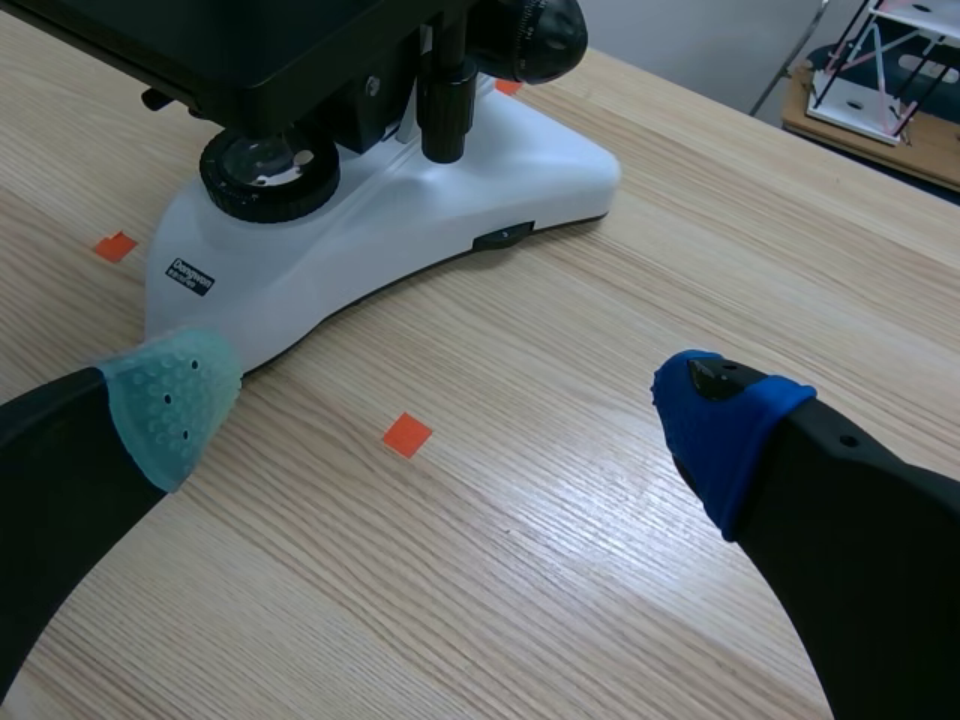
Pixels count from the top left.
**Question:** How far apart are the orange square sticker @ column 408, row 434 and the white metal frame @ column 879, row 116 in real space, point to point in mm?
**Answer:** 1095

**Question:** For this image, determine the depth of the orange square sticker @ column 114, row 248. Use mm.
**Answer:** 350

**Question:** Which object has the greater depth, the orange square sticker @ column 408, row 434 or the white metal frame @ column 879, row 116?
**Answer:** white metal frame

